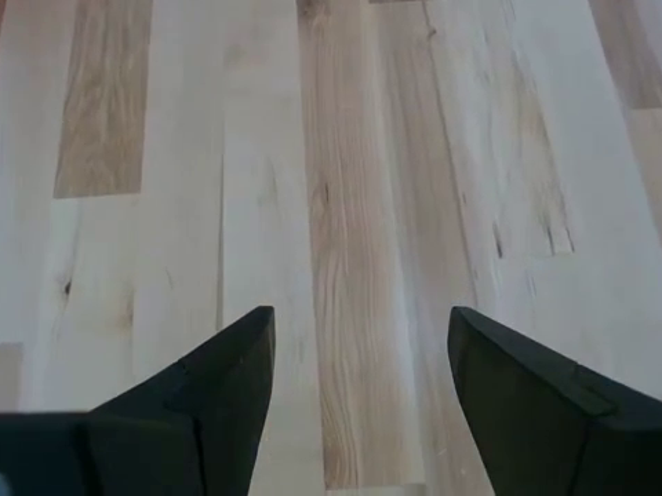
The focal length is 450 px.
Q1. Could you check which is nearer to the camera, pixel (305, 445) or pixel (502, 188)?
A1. pixel (305, 445)

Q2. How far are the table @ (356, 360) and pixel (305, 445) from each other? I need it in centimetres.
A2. 4.3 cm

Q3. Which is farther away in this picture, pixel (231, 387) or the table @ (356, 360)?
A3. the table @ (356, 360)

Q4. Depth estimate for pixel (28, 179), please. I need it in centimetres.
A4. 23.3 cm

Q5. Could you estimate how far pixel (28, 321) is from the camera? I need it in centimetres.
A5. 21.0 cm

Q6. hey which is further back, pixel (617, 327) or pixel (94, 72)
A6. pixel (94, 72)

